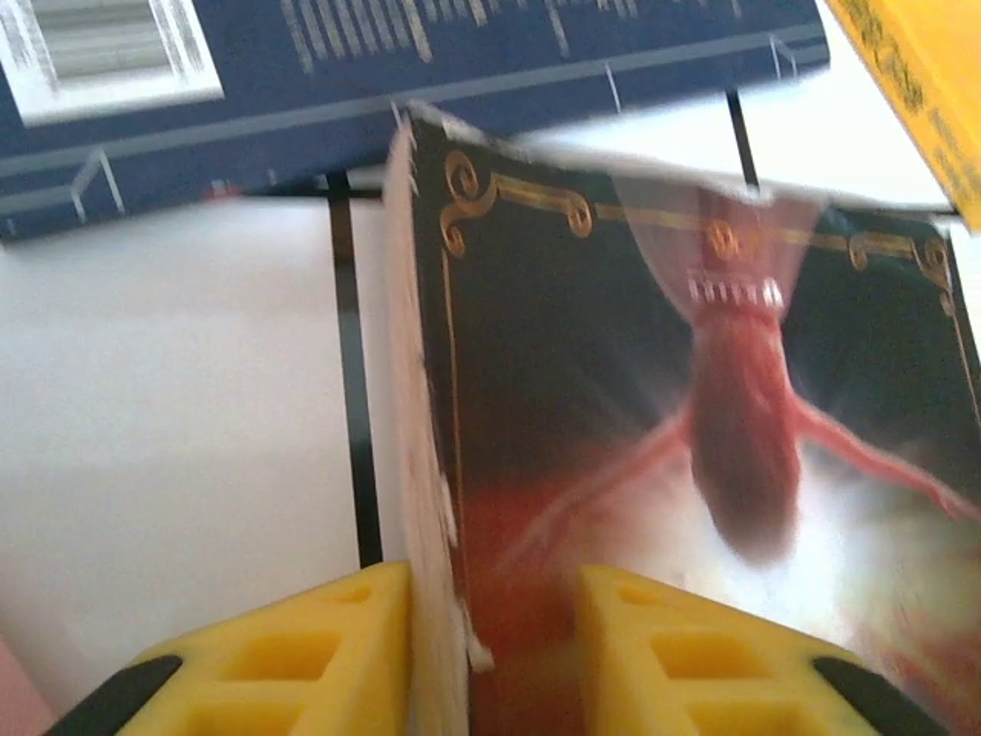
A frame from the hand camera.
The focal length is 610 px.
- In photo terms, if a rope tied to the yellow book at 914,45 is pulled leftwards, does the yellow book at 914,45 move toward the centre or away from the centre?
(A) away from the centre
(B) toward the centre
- B
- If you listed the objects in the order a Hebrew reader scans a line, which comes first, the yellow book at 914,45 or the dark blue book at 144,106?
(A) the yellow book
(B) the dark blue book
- A
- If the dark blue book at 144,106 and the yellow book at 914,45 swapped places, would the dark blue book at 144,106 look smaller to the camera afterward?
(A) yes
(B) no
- A
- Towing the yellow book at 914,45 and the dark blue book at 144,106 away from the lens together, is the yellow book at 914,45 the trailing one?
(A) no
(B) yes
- A
